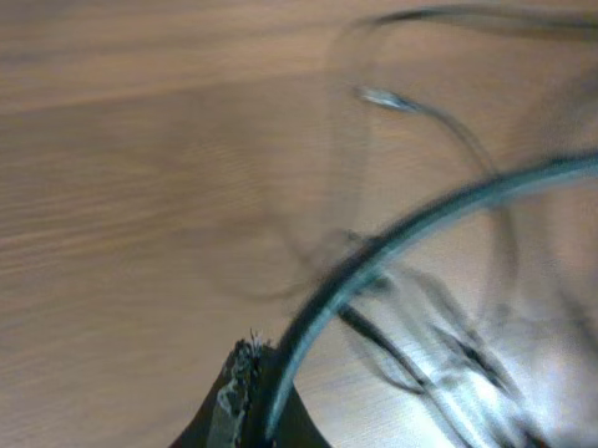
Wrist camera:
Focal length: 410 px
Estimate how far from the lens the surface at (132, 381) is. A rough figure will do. 27 centimeters
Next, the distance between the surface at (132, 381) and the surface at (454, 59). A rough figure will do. 39 centimeters
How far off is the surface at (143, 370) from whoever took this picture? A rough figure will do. 27 centimeters
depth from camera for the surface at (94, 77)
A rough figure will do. 28 centimeters
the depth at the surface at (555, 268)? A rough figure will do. 40 centimeters
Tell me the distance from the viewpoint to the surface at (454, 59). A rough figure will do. 39 centimeters
